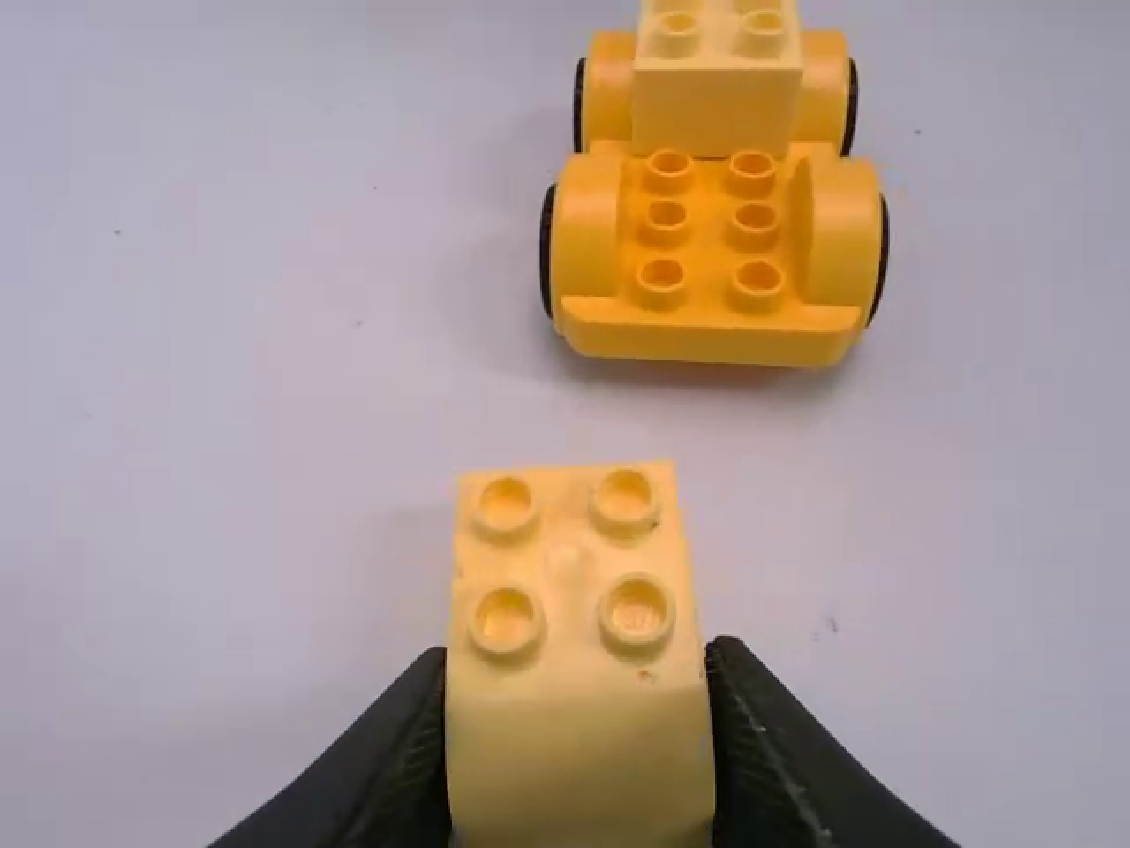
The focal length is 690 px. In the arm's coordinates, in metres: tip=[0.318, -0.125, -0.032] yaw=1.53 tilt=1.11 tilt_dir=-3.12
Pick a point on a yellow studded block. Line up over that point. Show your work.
Yellow studded block: at (578, 705)
Going straight down, the gripper lands at: (583, 681)
Error right in the picture ~ 0.000 m
Error up in the picture ~ -0.007 m
Picture right, in the arm's axes = (cos(yaw), sin(yaw)) = (cos(1.53), sin(1.53)) = (0.041, 0.999)
Picture up, in the arm's axes = (-sin(yaw), cos(yaw)) = (-0.999, 0.041)
Move = error right * picture right + error up * picture up = 0.000 * (0.041, 0.999) + (-0.007) * (-0.999, 0.041) = (0.007, 0.000) m
Target = tip + move = (0.318, -0.125) + (0.007, 0.000) = (0.325, -0.125) m
Distance to move = sqrt(0.007**2 + 0.000**2) = 0.007 m
Already lined up (within 0.02 m)? 0.007 < 0.02, so yes
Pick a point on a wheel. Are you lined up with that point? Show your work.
Wheel: at (551, 193)
Going straight down, the gripper lands at: (583, 681)
Error right in the picture ~ -0.003 m
Error up in the picture ~ 0.082 m
Picture right, in the arm's axes = (cos(yaw), sin(yaw)) = (cos(1.53), sin(1.53)) = (0.041, 0.999)
Picture up, in the arm's axes = (-sin(yaw), cos(yaw)) = (-0.999, 0.041)
Move = error right * picture right + error up * picture up = -0.003 * (0.041, 0.999) + 0.082 * (-0.999, 0.041) = (-0.082, 0.000) m
Target = tip + move = (0.318, -0.125) + (-0.082, 0.000) = (0.236, -0.125) m
Distance to move = sqrt((-0.082)**2 + 0.000**2) = 0.082 m
Lined up (within 0.02 m)? 0.082 >= 0.02, so no
